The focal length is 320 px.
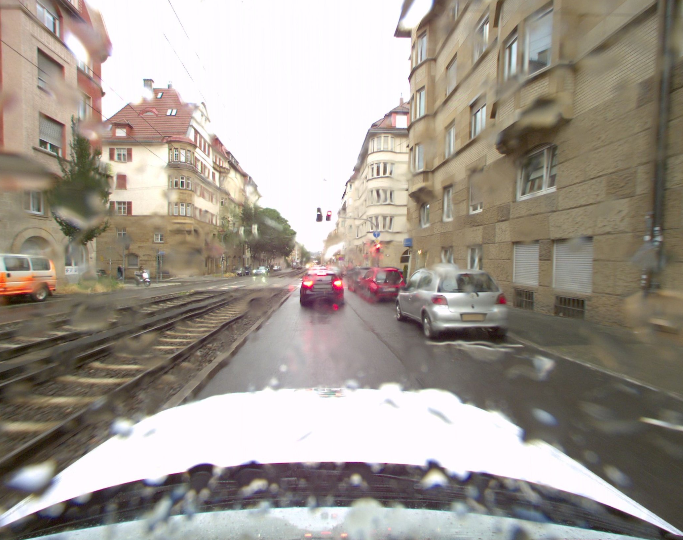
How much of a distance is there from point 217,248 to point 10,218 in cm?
3505

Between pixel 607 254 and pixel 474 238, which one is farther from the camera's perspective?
pixel 474 238

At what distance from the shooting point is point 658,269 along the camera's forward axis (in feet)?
22.7

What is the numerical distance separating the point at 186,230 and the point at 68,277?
62.1 feet

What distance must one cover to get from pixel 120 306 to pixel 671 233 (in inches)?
612

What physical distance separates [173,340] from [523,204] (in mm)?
11256

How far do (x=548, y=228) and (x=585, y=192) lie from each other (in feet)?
4.87

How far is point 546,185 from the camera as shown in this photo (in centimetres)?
1038

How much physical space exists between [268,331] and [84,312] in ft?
22.5

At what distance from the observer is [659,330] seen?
6.58m

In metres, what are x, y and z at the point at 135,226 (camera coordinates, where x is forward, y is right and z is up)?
(37.25, -25.48, 5.30)

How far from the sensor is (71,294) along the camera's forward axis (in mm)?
14353

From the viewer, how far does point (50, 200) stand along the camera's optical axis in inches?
582

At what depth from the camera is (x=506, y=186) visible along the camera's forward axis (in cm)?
1212

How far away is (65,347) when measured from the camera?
5354mm

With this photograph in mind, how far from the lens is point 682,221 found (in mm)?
6564

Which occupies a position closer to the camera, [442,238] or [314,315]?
[314,315]

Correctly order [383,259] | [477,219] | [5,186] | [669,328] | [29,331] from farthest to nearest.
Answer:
[383,259], [5,186], [477,219], [29,331], [669,328]

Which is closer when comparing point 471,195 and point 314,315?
point 314,315

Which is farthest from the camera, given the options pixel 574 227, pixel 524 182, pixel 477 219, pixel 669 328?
pixel 477 219

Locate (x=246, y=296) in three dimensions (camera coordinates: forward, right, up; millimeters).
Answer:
(16712, -5182, -1384)

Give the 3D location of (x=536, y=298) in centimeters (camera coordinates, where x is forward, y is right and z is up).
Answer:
(1053, 597, -86)

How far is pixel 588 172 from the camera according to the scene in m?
8.59
